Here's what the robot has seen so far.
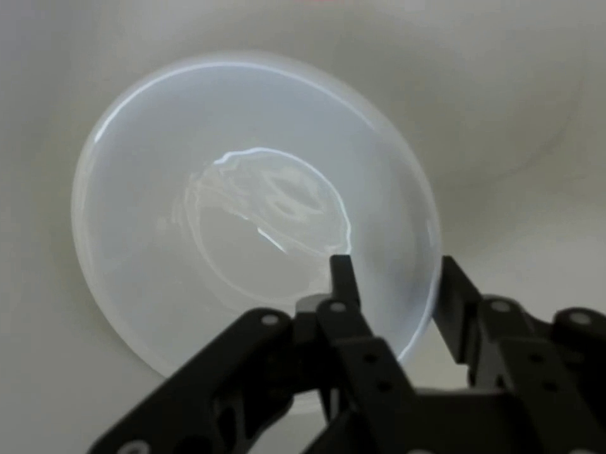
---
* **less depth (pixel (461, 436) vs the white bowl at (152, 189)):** Pixel (461, 436).
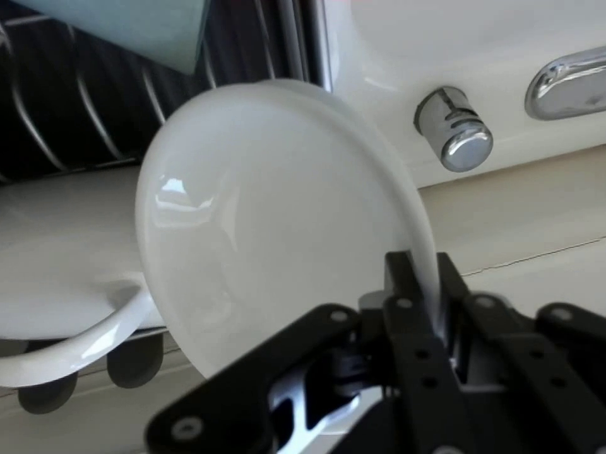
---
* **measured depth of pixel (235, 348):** 20.7cm.
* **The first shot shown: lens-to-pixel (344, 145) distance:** 16.8cm.
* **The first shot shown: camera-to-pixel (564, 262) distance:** 17.1cm.
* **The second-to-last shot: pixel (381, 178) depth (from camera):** 16.8cm.
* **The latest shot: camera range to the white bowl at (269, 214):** 19.3cm.
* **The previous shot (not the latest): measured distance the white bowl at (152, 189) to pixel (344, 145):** 7.8cm.
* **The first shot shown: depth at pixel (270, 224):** 19.0cm.
